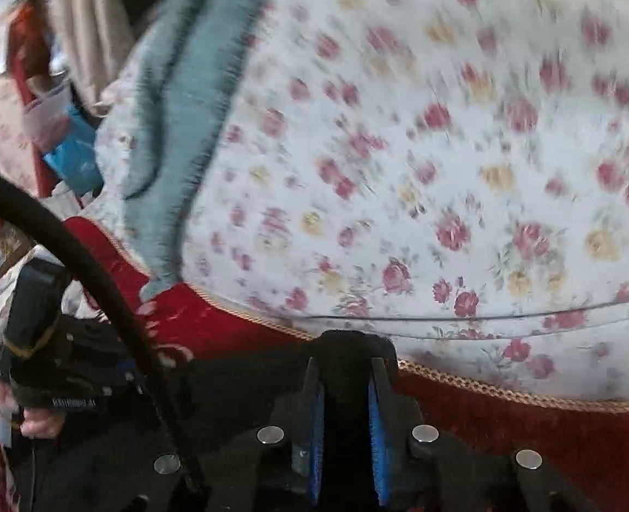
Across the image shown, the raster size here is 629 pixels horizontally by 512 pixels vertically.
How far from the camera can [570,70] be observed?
0.591 feet

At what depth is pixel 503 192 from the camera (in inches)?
8.96

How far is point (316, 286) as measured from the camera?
33.6 cm

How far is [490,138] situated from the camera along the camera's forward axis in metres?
0.24

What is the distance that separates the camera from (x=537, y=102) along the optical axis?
211 millimetres

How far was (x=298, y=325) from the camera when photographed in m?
0.38

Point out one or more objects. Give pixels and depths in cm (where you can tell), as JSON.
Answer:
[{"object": "teal fuzzy blanket", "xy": [205, 76], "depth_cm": 40.5}, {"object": "black cable", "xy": [64, 235]}]

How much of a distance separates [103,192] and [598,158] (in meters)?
1.15

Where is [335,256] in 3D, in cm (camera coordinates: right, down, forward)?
(2.0, 0.1, 31.9)

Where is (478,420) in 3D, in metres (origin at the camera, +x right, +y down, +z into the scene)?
(0.132, 0.132, 0.225)

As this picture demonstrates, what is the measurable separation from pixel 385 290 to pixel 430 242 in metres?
0.06

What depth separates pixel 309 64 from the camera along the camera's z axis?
1.055 feet

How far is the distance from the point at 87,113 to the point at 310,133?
44.48 inches

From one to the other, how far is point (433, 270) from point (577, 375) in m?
0.15

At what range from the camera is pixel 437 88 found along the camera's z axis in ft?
0.84

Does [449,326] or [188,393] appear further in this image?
[449,326]

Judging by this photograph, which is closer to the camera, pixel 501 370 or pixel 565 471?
pixel 565 471

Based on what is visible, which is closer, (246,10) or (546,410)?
(546,410)
